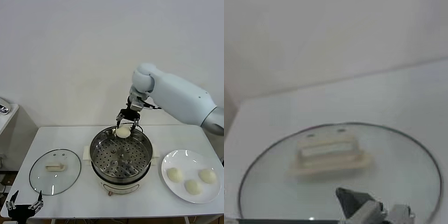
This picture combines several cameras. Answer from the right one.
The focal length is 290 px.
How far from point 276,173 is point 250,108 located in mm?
275

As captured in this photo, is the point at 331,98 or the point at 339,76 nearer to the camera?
the point at 331,98

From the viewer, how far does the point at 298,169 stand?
1.354 feet

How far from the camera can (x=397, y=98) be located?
0.609 meters

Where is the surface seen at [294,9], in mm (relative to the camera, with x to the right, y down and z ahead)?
(-93, -227, 650)

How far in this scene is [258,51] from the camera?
0.687 m

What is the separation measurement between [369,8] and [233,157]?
0.426m

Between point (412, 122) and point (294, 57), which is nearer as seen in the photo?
point (412, 122)

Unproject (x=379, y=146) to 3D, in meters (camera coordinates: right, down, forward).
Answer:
(0.064, 0.054, 0.482)

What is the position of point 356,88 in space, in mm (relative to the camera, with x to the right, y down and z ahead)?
(40, -52, 680)

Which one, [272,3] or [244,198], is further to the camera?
[272,3]

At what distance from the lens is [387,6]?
0.665 m

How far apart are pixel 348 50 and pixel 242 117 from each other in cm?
29.0

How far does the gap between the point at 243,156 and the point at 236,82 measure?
275 millimetres

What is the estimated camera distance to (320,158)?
419 millimetres

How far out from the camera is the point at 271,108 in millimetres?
666

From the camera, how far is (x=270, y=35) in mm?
673

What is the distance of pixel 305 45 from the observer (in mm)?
690

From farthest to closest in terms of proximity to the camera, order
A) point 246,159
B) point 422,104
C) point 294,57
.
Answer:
1. point 294,57
2. point 422,104
3. point 246,159

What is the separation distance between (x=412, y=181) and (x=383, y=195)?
0.044 metres

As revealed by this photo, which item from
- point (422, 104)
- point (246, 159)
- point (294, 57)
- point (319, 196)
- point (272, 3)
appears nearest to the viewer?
point (319, 196)

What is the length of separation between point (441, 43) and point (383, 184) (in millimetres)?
422

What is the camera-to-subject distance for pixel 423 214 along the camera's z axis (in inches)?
14.33
